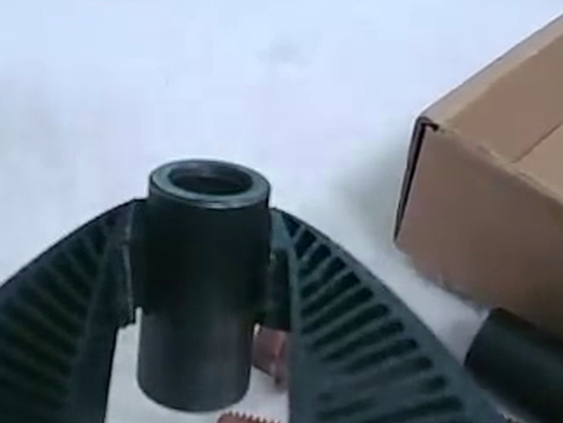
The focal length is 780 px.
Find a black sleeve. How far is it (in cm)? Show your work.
Position in the image: (205, 278)
Edge pixels: (187, 412), (209, 160)
Span in the image = sqrt((209 - 187)^2 + (412 - 160)^2) = 253 px
Real span: about 4.2 cm
Depth = focal length * real span / span in the image = 780 * 4.2 / 253 = 12.9 cm
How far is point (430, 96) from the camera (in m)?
0.298
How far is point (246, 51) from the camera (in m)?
0.328
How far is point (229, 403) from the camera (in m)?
0.133
